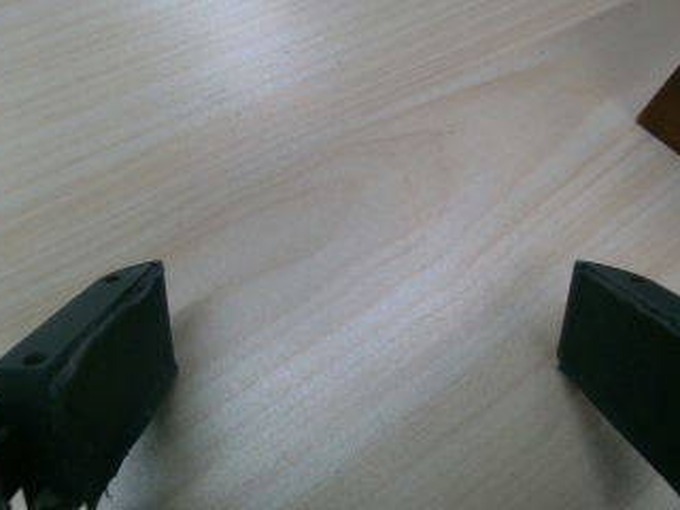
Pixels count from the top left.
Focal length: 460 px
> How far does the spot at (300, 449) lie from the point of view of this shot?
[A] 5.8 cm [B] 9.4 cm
B
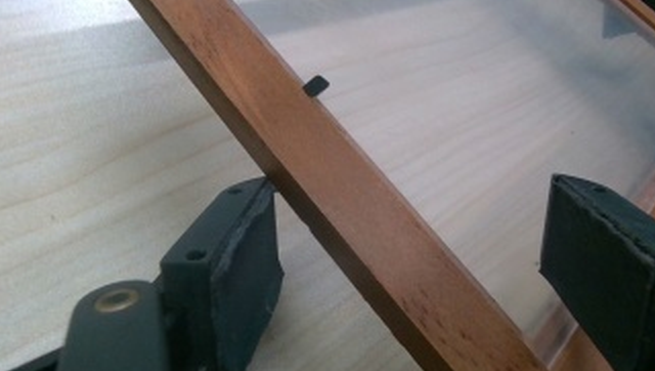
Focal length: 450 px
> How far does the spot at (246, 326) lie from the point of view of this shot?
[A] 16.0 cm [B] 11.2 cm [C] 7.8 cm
C
